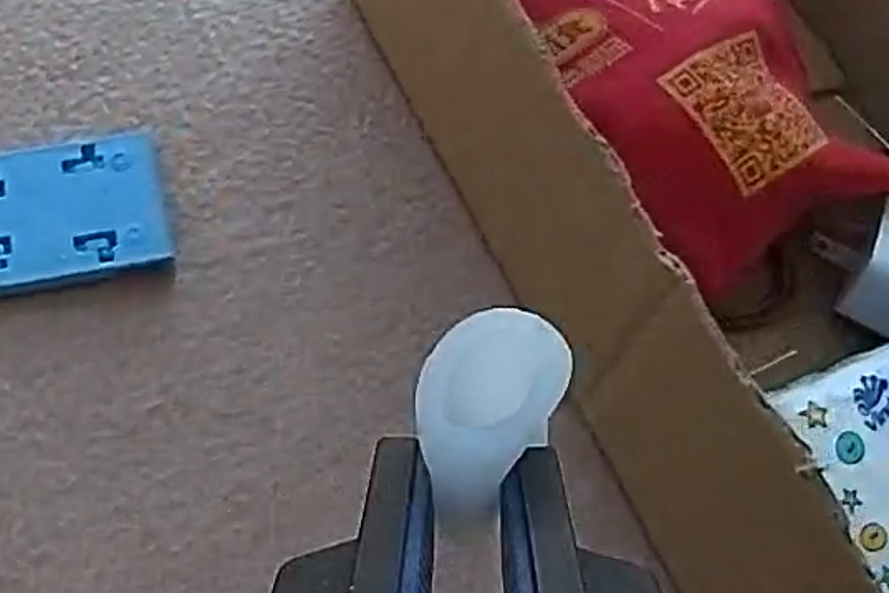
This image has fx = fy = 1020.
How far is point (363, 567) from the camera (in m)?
0.095
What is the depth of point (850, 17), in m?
0.332
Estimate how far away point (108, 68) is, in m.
0.256
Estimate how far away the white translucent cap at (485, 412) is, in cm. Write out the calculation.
True span: about 1.7 cm
Edge pixels: (416, 386), (547, 436)
Span in the image = sqrt((547 - 416)^2 + (436 - 386)^2) = 140 px
Depth = focal length * true span / span in the image = 1020 * 1.7 / 140 = 12.4 cm
